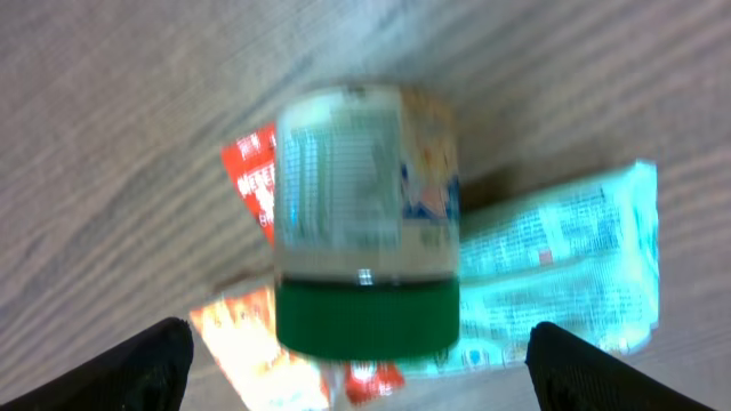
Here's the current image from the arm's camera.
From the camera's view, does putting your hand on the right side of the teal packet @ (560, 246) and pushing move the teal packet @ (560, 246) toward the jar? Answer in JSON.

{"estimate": "yes"}

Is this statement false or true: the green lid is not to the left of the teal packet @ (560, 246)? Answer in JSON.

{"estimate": "false"}

